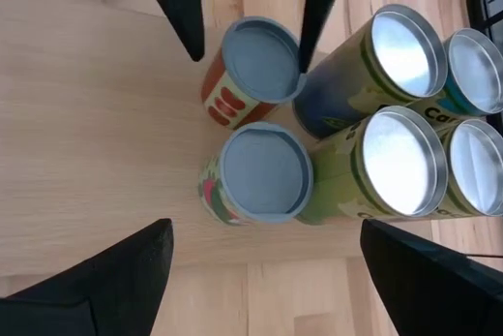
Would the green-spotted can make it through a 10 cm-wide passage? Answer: yep
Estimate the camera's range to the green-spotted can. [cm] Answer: 19.8 cm
